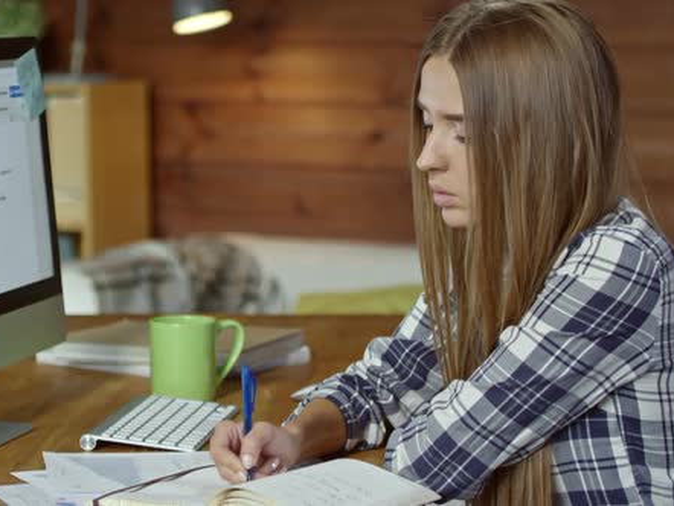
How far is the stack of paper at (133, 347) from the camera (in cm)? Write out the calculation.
Endpoints: (46, 349), (307, 361)
Actual size ≈ 32.0 cm
Apparent size = sqrt((307 - 46)^2 + (361 - 349)^2) = 261 px
Focal length ≈ 2070 px
Distance from the camera = focal length * actual size / apparent size = 2070 * 32.0 / 261 = 253.8 cm
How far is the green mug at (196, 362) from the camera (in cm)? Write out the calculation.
Endpoints: (149, 350), (243, 350)
Actual size ≈ 10.5 cm
Apparent size = 243 - 149 = 94 px
Distance from the camera = focal length * actual size / apparent size = 2070 * 10.5 / 94 = 231.2 cm
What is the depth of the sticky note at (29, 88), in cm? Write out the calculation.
Endpoints: (24, 54), (38, 116)
Actual size ≈ 7.2 cm
Apparent size = sqrt((38 - 24)^2 + (116 - 54)^2) = 64 px
Distance from the camera = focal length * actual size / apparent size = 2070 * 7.2 / 64 = 232.9 cm
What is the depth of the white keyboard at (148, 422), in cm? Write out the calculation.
Endpoints: (80, 445), (237, 408)
Actual size ≈ 17.2 cm
Apparent size = sqrt((237 - 80)^2 + (445 - 408)^2) = 161 px
Distance from the camera = focal length * actual size / apparent size = 2070 * 17.2 / 161 = 221.1 cm
